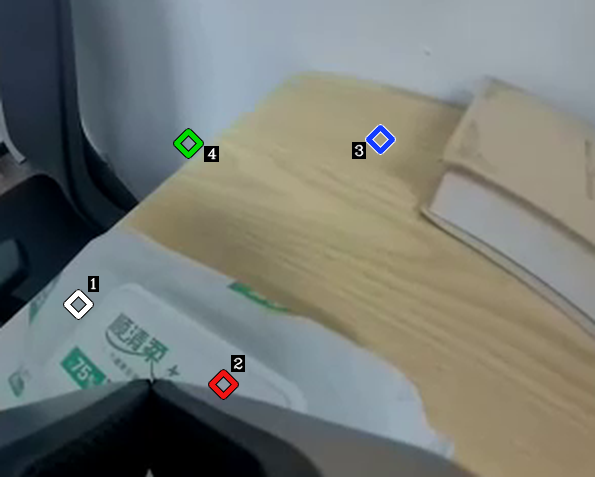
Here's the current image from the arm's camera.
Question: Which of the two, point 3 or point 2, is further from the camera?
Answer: In this photo, of point 3 and point 2, the more distant one is point 3.

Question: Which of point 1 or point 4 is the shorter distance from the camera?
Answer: Of point 4 and point 1, the one nearer the lens is point 1.

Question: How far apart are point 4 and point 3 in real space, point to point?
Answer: Between point 4 and point 3, the distance is 41.5 centimeters.

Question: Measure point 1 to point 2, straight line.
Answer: A straight line from point 1 to point 2 would be 7.7 centimeters long.

